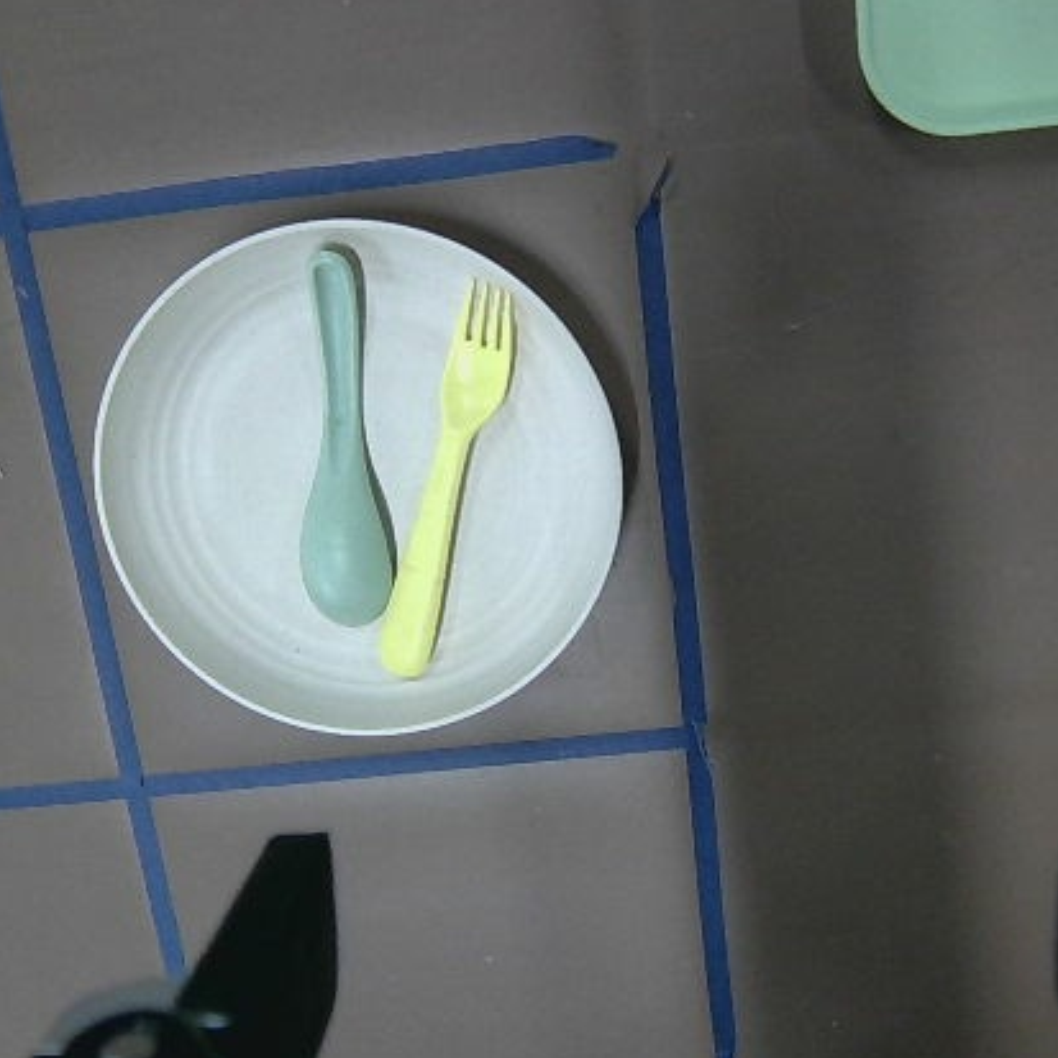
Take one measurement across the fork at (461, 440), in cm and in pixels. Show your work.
True span ≈ 16.3 cm
Edge pixels: (404, 677), (498, 289)
Apparent span = √((498 - 404)² + (677 - 289)²) = 399 px
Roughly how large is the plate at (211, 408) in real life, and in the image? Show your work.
True span ≈ 20.4 cm
Edge pixels: (96, 477), (621, 477)
Apparent span = 621 - 96 = 525 px
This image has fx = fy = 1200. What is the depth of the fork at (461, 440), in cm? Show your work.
Distance = focal length · true span / apparent span = 1200 · 16.3 / 399 = 49.0 cm
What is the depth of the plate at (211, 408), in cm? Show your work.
Distance = focal length · true span / apparent span = 1200 · 20.4 / 525 = 46.6 cm
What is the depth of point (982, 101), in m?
0.436
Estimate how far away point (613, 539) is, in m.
0.471
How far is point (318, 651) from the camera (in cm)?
50.0
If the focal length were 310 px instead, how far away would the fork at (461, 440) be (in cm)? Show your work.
Distance = focal length · true span / apparent span = 310 · 16.3 / 399 = 12.7 cm
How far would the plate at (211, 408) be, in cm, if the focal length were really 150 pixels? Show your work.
Distance = focal length · true span / apparent span = 150 · 20.4 / 525 = 5.8 cm
